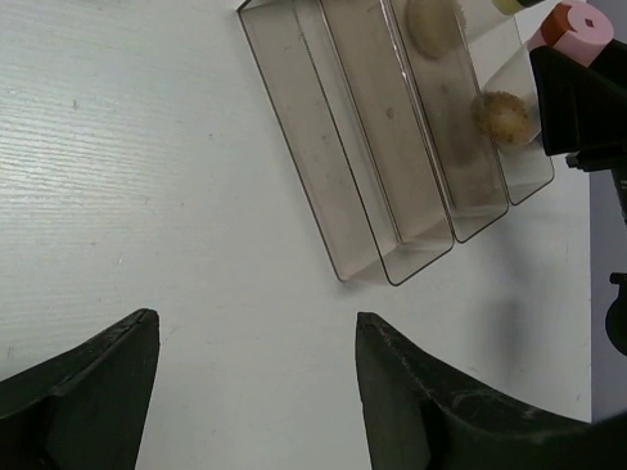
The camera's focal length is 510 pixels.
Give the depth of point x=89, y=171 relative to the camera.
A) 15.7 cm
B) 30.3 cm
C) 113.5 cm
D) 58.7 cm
B) 30.3 cm
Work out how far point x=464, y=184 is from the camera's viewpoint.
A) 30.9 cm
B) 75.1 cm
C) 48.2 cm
C) 48.2 cm
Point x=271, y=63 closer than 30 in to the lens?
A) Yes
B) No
A) Yes
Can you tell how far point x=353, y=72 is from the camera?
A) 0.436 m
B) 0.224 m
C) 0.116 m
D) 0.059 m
A) 0.436 m
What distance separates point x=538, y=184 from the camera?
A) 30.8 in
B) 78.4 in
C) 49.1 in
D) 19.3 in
D) 19.3 in
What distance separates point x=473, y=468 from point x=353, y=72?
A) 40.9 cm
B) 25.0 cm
A) 40.9 cm
